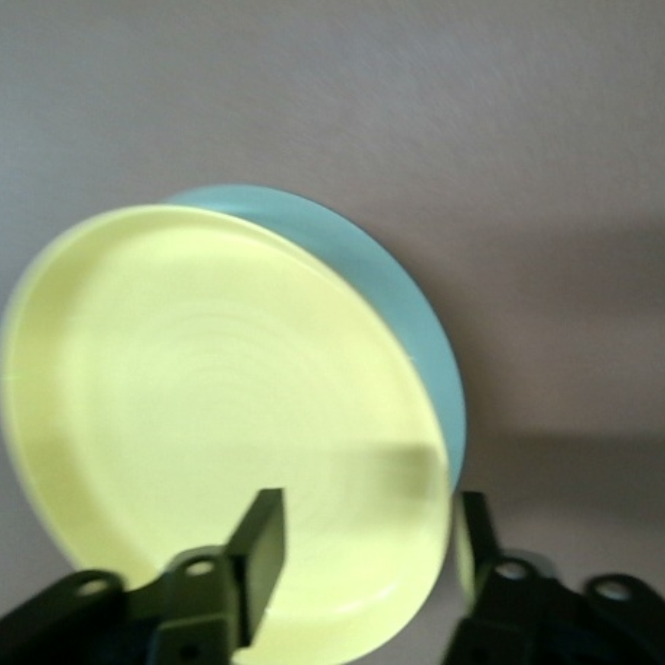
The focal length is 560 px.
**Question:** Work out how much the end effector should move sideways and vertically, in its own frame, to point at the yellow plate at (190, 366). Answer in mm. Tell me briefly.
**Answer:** Go 75 millimeters to the left and 34 millimeters up.

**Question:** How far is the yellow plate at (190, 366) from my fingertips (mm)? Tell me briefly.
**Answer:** About 102 millimeters straight-line.

